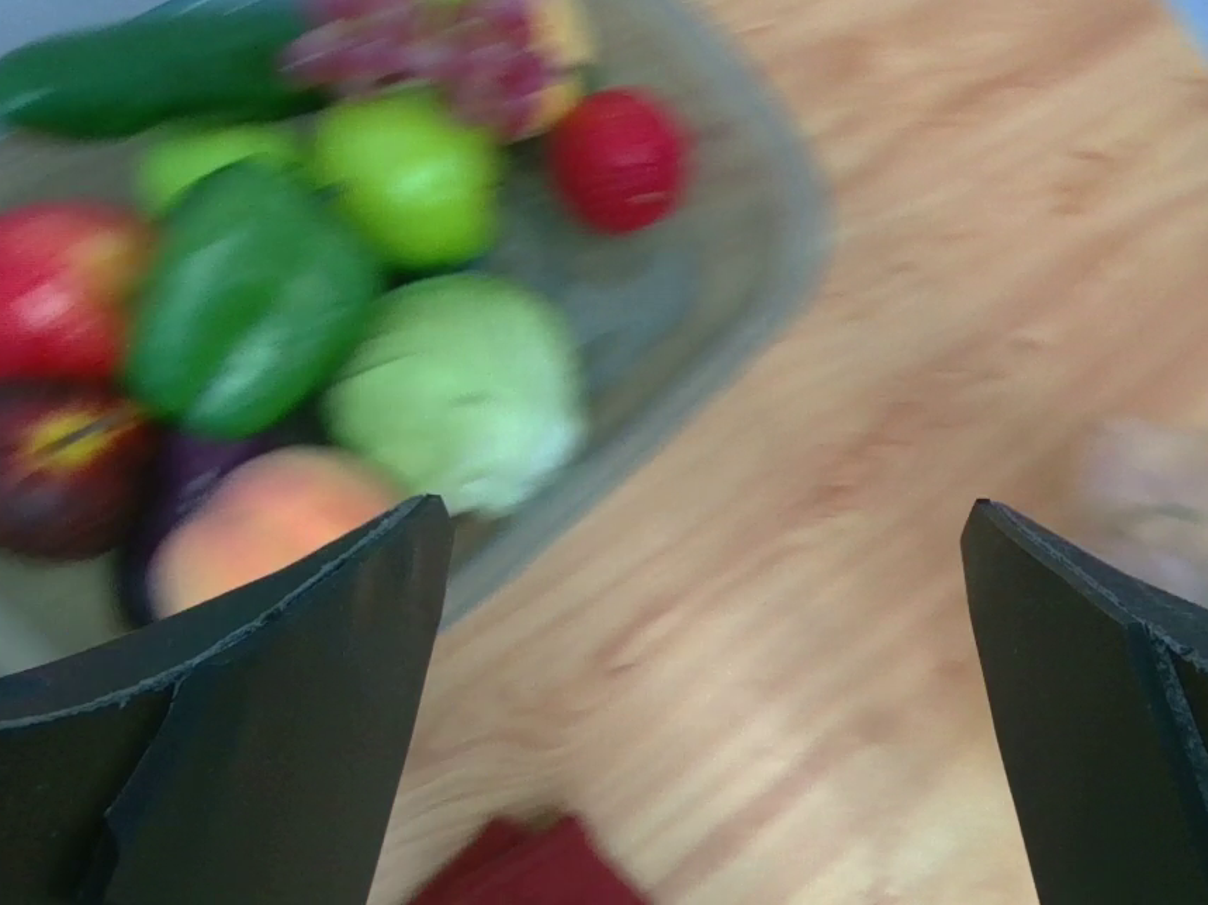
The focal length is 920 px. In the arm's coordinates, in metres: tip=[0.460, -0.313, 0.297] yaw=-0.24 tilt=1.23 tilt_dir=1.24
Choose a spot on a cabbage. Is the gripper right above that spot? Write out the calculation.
Cabbage: pixel (452, 404)
Going straight down, the gripper lands at: (557, 654)
Gap right in the picture ≈ -0.052 m
Gap up in the picture ≈ 0.080 m
Picture right, in the arm's axes = (cos(yaw), sin(yaw)) = (cos(-0.24), sin(-0.24)) = (0.971, -0.238)
Picture up, in the arm's axes = (-sin(yaw), cos(yaw)) = (0.238, 0.971)
Move = gap right × picture right + gap up × picture up = -0.052 × (0.971, -0.238) + 0.080 × (0.238, 0.971) = (-0.031, 0.090) m
Goal = tip + move = (0.460, -0.313) + (-0.031, 0.090) = (0.429, -0.223) m
Distance to move = √((-0.031)² + 0.090²) = 0.095 m
Lined up (within 0.02 m)? 0.095 ≥ 0.02, so no
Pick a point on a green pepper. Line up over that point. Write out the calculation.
Green pepper: pixel (265, 274)
Going straight down, the gripper lands at: (557, 654)
Gap right in the picture ≈ -0.114 m
Gap up in the picture ≈ 0.109 m
Picture right, in the arm's axes = (cos(yaw), sin(yaw)) = (cos(-0.24), sin(-0.24)) = (0.971, -0.238)
Picture up, in the arm's axes = (-sin(yaw), cos(yaw)) = (0.238, 0.971)
Move = gap right × picture right + gap up × picture up = -0.114 × (0.971, -0.238) + 0.109 × (0.238, 0.971) = (-0.085, 0.133) m
Goal = tip + move = (0.460, -0.313) + (-0.085, 0.133) = (0.375, -0.180) m
Distance to move = √((-0.085)² + 0.133²) = 0.158 m
Lined up before moving (within 0.02 m)? 0.158 ≥ 0.02, so no
